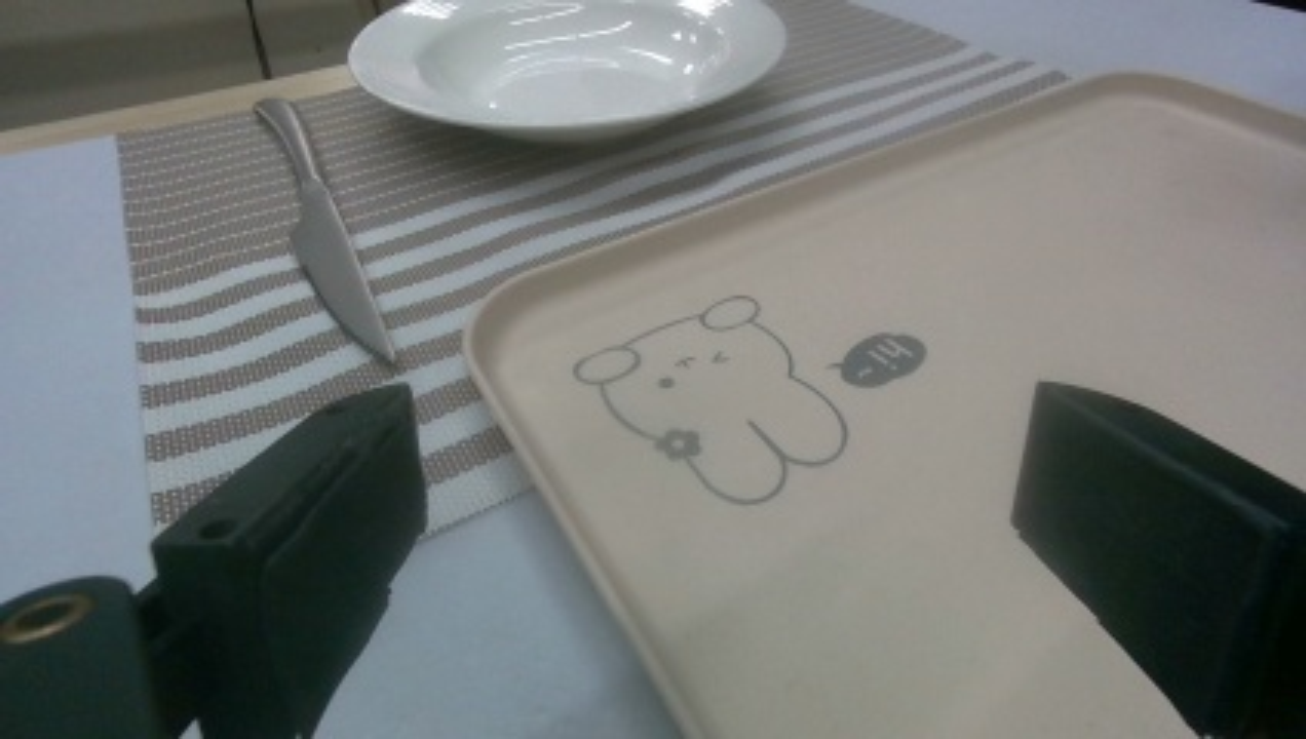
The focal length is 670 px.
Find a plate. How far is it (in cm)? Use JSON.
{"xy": [568, 56], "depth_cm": 37.4}
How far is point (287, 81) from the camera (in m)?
0.382
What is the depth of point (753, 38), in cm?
32.9
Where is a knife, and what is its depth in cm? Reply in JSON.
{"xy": [331, 257], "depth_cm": 24.9}
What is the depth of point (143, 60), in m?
1.062
